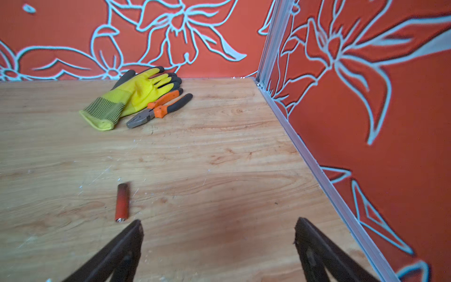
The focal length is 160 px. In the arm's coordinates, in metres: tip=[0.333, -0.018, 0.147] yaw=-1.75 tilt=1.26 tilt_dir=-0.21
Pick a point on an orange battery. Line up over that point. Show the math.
Orange battery: pixel (122, 202)
Where the gripper would land: (210, 268)
Gap right in the picture ≈ -0.127 m
Gap up in the picture ≈ 0.063 m
Picture right, in the arm's axes = (cos(yaw), sin(yaw)) = (cos(-1.75), sin(-1.75)) = (-0.178, -0.984)
Picture up, in the arm's axes = (-sin(yaw), cos(yaw)) = (0.984, -0.178)
Move = gap right × picture right + gap up × picture up = -0.127 × (-0.178, -0.984) + 0.063 × (0.984, -0.178) = (0.085, 0.114) m
New position = tip + move = (0.333, -0.018) + (0.085, 0.114) = (0.418, 0.096) m
Length of the move = √(0.085² + 0.114²) = 0.142 m
Lined up to begin with (within 0.02 m)? 0.142 ≥ 0.02, so no
